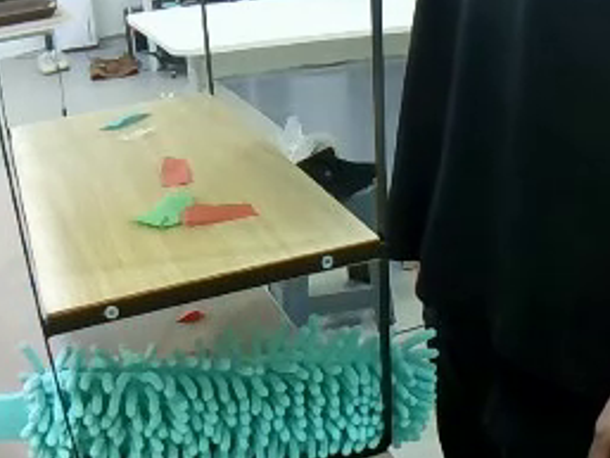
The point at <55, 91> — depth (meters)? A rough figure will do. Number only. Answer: 5.08
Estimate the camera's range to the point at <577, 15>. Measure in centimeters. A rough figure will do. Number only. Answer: 59
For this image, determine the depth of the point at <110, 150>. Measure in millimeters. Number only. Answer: 695
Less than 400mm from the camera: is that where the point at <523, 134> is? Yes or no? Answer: No
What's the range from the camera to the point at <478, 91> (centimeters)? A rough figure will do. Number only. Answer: 71
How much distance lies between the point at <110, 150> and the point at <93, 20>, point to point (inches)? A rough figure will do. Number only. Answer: 230
